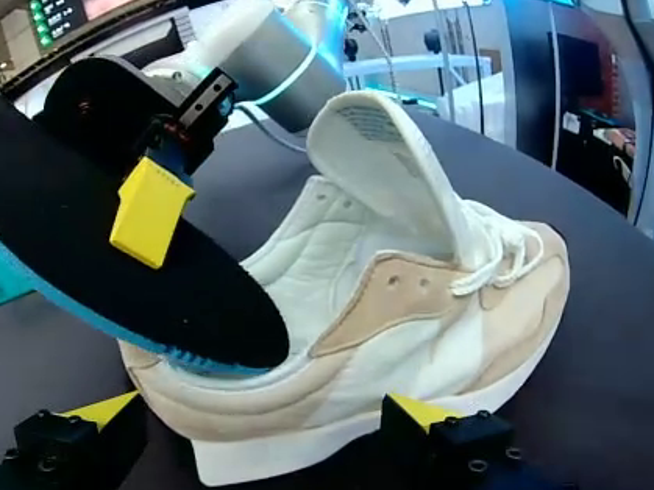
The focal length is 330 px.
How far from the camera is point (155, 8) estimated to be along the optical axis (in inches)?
198.03

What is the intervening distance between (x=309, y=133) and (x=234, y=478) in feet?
0.582

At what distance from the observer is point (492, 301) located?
0.504 ft

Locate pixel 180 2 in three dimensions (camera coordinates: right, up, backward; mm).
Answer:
(-2766, 5334, -5146)

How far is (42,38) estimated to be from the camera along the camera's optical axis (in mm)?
4009

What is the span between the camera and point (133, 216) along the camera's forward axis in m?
0.100

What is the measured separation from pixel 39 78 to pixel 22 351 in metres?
8.336

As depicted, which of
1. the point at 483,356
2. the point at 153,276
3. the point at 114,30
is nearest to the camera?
the point at 153,276

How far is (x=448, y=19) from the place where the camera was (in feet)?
9.376

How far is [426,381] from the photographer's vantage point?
137mm

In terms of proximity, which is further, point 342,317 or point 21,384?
point 21,384

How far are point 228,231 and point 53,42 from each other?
803.0cm

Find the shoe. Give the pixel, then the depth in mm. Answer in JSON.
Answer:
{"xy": [425, 306], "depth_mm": 120}

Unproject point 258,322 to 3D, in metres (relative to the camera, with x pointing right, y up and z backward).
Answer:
(-0.028, -0.032, -0.132)

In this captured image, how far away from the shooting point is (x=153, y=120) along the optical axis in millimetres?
152

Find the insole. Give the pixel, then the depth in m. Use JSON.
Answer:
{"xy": [52, 211], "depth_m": 0.078}

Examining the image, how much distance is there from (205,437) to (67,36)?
8145 millimetres

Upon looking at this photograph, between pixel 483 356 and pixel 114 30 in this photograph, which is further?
pixel 114 30

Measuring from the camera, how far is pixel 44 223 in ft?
0.235
